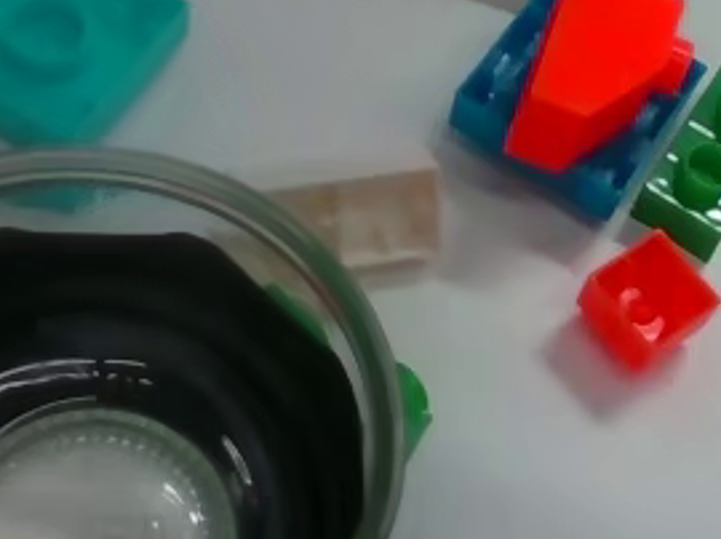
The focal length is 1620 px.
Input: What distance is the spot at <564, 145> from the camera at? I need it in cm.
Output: Looks like 24.8 cm.
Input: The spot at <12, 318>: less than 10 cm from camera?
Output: no
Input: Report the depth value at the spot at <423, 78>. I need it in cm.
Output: 27.4 cm, roughly.
